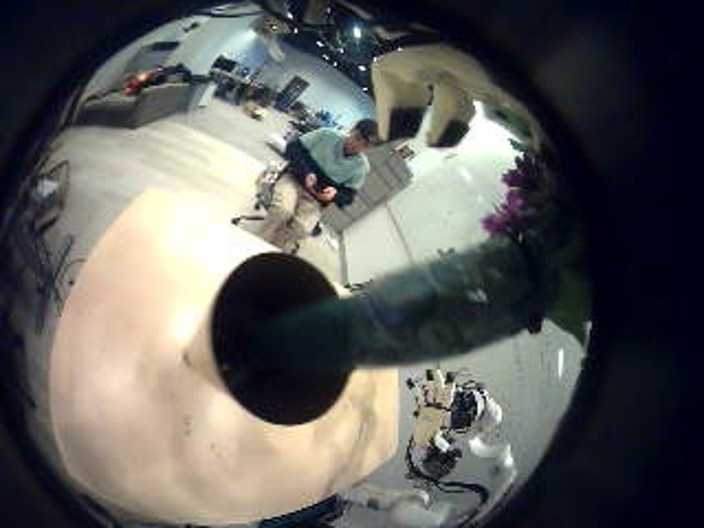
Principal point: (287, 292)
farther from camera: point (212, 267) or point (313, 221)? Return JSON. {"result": "point (313, 221)"}
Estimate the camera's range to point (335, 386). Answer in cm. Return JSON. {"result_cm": 10.2}
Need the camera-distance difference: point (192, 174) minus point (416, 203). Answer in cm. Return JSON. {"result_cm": -23.0}
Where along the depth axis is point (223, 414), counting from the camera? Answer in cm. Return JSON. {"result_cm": 25.7}
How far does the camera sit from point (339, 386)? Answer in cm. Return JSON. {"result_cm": 10.0}
